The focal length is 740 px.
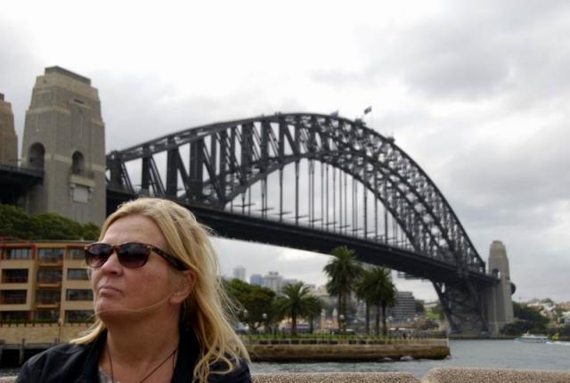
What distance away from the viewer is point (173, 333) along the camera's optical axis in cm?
299

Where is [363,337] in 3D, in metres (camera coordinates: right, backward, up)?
(7.65, -71.81, -14.14)

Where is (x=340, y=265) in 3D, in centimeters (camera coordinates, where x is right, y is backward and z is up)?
(558, -7412, -745)

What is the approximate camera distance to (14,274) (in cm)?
5612

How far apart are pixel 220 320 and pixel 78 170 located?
2690 inches

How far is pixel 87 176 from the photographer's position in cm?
6781

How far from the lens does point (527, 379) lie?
21.9 feet

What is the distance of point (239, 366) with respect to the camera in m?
2.92

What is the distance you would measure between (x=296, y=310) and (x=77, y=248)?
23.1 metres

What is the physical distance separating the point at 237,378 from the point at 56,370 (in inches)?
27.1

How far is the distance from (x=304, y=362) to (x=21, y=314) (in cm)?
2193

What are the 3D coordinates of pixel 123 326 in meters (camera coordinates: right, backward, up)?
(-0.62, -2.82, -0.52)

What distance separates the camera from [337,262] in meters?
74.5

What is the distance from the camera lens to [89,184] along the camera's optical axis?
2665 inches

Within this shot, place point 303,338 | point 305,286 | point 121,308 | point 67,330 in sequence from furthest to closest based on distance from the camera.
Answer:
1. point 305,286
2. point 303,338
3. point 67,330
4. point 121,308

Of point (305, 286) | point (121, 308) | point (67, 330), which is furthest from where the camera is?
point (305, 286)

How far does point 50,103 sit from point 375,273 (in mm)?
36599

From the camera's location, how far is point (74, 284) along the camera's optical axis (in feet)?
184

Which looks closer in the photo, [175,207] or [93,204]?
[175,207]

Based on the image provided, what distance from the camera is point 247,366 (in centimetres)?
297

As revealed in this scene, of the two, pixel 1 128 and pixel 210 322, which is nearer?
pixel 210 322

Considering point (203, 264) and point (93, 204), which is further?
point (93, 204)

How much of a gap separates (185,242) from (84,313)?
5576 cm
